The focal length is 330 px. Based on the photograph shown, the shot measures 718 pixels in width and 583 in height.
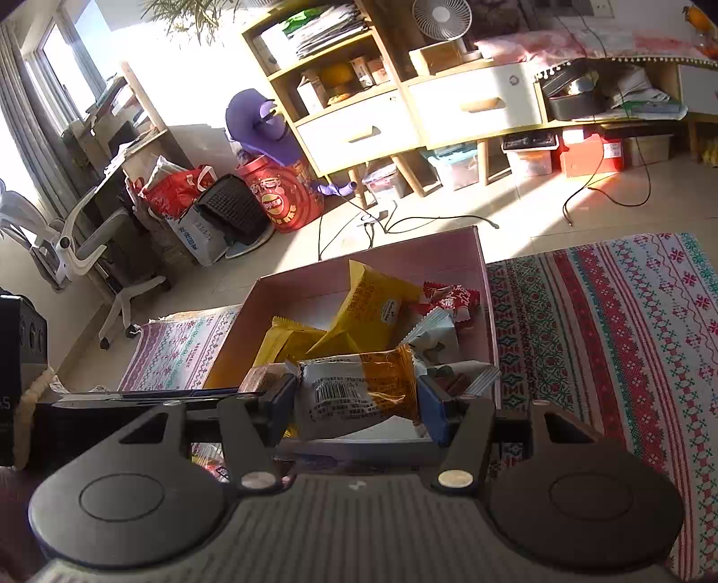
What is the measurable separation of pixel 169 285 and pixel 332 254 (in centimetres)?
100.5

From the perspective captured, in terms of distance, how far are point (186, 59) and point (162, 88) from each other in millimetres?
228

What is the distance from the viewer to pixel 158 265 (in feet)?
5.352

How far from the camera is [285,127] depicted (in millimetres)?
1039

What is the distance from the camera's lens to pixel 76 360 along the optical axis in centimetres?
156.4

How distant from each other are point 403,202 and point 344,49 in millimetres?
572

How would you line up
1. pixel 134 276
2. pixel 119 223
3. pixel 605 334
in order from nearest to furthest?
pixel 605 334
pixel 119 223
pixel 134 276

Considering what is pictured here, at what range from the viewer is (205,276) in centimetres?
143.2

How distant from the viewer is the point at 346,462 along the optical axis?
0.681 feet

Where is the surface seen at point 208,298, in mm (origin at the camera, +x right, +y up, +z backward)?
(-594, 26, -1260)

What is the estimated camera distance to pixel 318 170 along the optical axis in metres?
1.080

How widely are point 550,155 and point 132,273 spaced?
6.633 feet

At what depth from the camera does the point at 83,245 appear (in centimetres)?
118.0

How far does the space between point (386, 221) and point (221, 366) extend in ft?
2.877

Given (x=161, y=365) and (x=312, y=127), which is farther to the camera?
(x=312, y=127)

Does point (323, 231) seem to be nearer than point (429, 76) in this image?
No

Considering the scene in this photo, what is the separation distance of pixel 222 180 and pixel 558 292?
1.507m

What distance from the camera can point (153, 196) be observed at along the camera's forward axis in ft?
4.256

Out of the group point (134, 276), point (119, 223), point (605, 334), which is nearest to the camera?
point (605, 334)

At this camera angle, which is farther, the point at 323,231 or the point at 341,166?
the point at 323,231

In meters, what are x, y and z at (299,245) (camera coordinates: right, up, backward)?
(-0.213, 0.220, -1.224)

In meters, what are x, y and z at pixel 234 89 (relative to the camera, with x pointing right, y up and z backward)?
(-0.513, 0.904, -1.126)

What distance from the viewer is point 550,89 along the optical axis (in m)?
0.666
